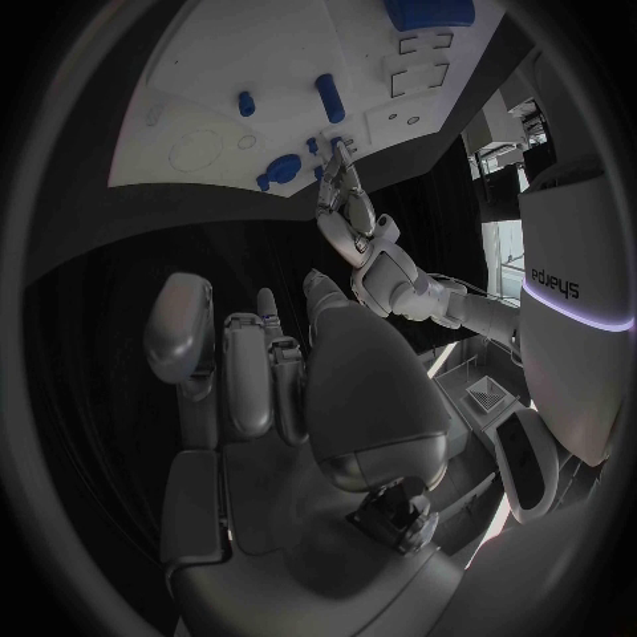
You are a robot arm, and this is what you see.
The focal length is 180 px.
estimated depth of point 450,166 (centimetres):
100.0
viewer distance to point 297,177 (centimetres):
33.1
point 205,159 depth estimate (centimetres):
15.8
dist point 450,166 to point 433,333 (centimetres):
115.9
